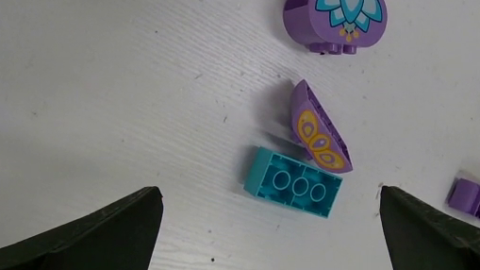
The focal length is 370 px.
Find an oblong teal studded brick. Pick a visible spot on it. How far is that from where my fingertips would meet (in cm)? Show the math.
Where the fingertips would meet: pixel (268, 194), depth ≈ 14.9 cm
Oblong teal studded brick: pixel (292, 182), depth ≈ 24.8 cm
Ahead = object depth − fingertip depth = 24.8 − 14.9 = 9.9 cm
Right of the fingertips ≈ 1.3 cm
Down from the fingertips ≈ 0.3 cm
Distance = √(ahead² + right² + down²) = √(9.9² + 1.3² + 0.3²) = 10.0 cm
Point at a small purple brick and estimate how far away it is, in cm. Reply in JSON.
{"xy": [474, 200], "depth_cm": 35.8}
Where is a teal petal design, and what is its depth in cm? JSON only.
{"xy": [335, 14], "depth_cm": 22.6}
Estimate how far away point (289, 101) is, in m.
0.26
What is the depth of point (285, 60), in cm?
25.0
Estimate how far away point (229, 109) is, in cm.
23.7
